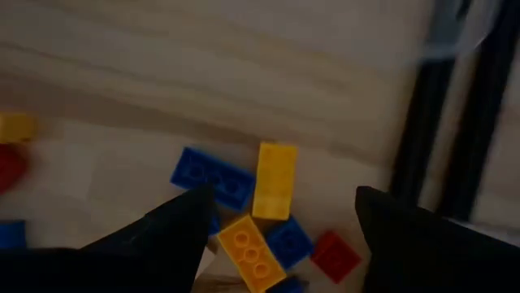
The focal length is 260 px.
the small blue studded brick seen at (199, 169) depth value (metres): 0.219
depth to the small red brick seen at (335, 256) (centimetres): 23.2
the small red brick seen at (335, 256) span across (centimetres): 3.9
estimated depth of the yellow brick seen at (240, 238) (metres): 0.225
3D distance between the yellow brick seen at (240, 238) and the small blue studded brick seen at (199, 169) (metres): 0.069
